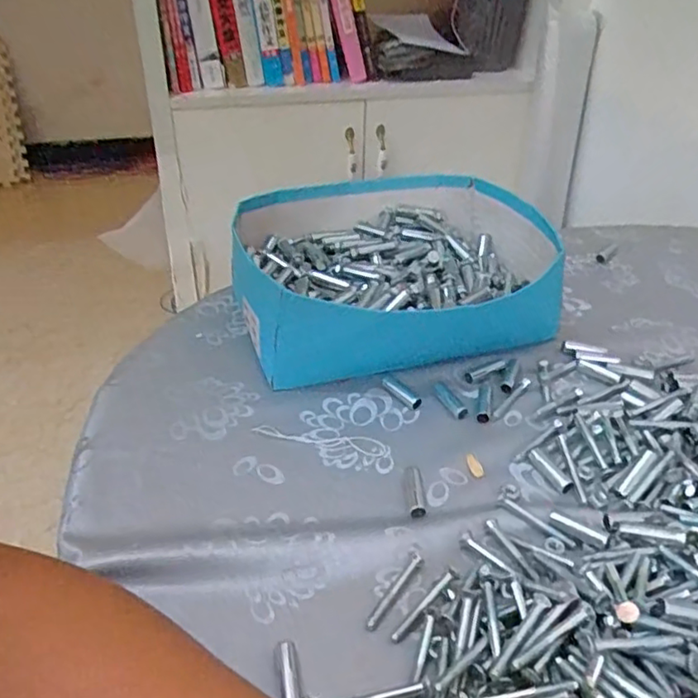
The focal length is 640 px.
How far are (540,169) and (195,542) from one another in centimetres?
122.5

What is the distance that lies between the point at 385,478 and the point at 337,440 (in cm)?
5.1

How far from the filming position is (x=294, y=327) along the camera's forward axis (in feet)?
1.723

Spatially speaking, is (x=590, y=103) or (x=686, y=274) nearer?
(x=686, y=274)

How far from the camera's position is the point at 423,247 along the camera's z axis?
65.8 centimetres

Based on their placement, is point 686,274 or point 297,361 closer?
point 297,361

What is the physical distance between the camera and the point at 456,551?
41.5 cm

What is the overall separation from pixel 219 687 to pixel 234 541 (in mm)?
132

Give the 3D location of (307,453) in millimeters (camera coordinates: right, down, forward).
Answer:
(-32, 79, 484)

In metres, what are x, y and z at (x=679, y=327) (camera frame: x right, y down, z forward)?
(0.329, -0.022, 0.637)

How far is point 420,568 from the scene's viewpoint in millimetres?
401

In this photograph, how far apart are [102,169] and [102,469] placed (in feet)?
6.875

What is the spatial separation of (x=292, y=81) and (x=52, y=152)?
149.1 centimetres

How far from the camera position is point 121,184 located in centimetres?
229.8

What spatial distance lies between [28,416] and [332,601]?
139.8cm

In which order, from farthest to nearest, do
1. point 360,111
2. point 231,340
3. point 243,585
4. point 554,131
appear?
point 554,131 → point 360,111 → point 231,340 → point 243,585

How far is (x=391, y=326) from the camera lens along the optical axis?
0.517 meters

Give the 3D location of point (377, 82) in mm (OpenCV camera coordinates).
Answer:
(53, -496, 1190)

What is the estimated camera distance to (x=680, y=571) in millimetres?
395

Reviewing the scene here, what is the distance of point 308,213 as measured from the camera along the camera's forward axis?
26.39 inches

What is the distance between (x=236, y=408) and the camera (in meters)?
0.526

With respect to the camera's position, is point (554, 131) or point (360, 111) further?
point (554, 131)

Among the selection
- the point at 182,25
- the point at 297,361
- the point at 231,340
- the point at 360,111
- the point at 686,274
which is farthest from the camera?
the point at 360,111
